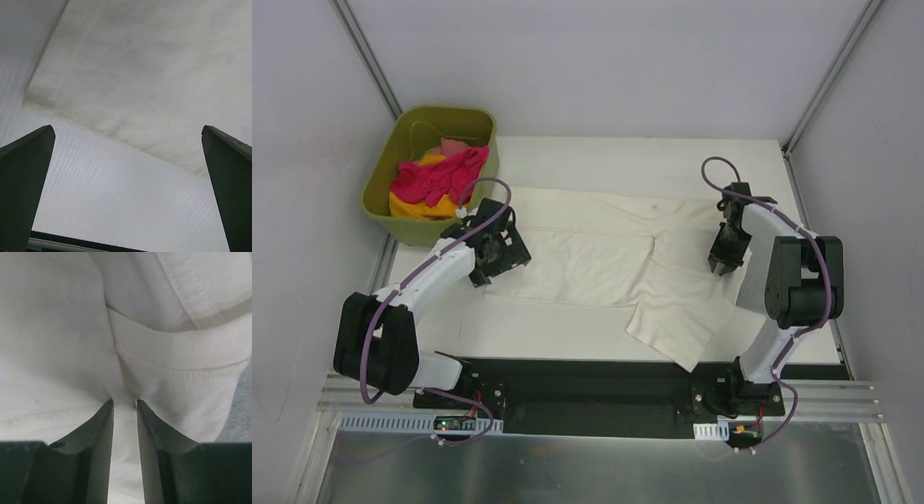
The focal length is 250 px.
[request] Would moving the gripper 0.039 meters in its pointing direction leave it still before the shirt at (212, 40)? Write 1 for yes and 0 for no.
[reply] 1
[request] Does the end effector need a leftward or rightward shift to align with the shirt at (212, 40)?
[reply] right
